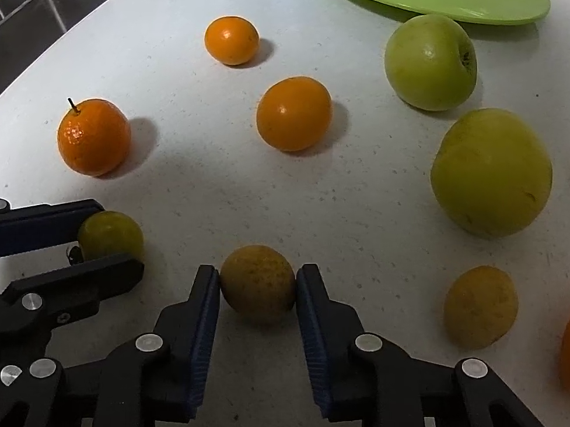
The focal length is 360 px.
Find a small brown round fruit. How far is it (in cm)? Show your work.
Pixel: (258, 285)
Opposite edges: (229, 254), (288, 312)
Span in pixels = √((288 - 229)² + (312 - 254)²) = 83 px
True span ≈ 2.8 cm
Distance = focal length · true span / span in pixels = 360 · 2.8 / 83 = 12.1 cm
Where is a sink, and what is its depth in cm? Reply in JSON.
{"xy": [19, 28], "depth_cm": 44.3}
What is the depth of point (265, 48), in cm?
23.1
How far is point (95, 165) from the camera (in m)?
0.170
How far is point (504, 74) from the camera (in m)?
0.185
